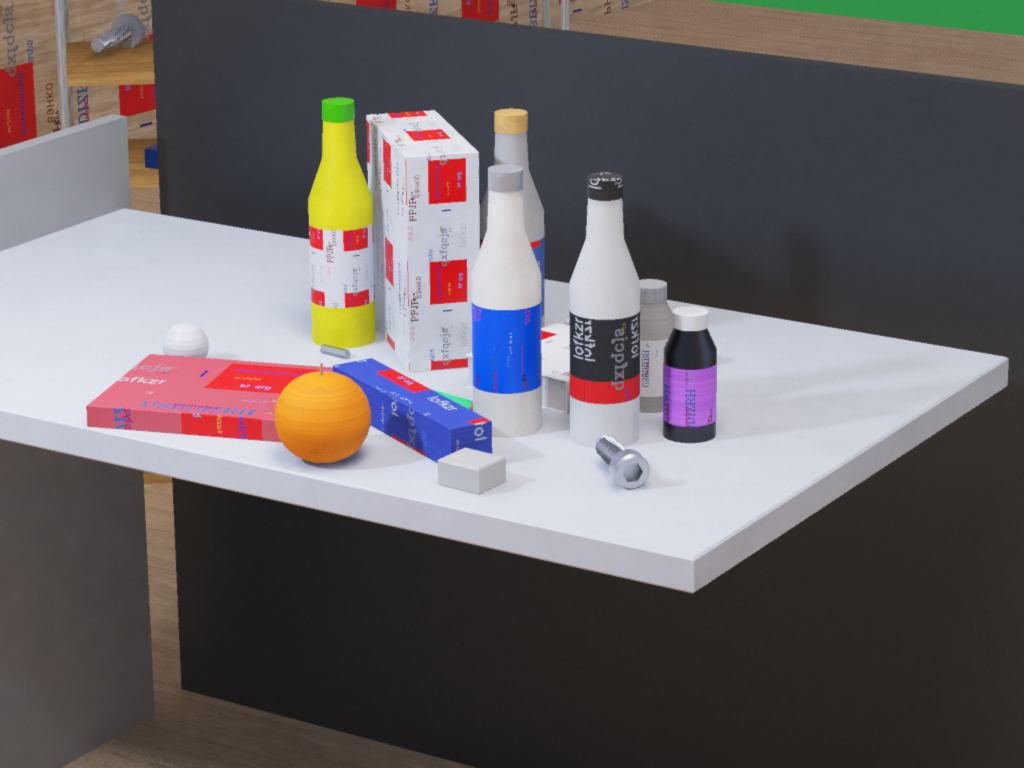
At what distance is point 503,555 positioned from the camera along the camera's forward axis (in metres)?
3.37

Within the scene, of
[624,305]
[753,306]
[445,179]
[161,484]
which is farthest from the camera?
[161,484]

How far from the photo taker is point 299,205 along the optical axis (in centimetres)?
339.4

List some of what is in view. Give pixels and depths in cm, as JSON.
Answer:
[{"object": "bottle", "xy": [507, 314], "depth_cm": 264.0}]

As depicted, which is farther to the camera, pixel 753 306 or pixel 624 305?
pixel 753 306

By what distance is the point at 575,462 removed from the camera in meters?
2.61

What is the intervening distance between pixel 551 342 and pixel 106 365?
0.41 metres

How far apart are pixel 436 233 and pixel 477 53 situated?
1.477 ft

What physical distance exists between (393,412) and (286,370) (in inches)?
6.59

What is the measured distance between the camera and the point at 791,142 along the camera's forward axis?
304.3 cm

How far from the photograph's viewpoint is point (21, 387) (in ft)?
9.24

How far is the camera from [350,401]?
8.485ft

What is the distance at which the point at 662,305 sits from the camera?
271.8 centimetres

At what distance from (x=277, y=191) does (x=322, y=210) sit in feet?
1.74

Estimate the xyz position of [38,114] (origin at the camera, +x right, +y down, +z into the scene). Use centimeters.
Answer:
(-92.7, -52.8, 608.0)

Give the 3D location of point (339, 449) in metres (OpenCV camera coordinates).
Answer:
(-0.144, 0.055, 2.589)

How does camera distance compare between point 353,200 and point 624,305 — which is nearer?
point 624,305

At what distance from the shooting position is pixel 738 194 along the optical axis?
309.1cm
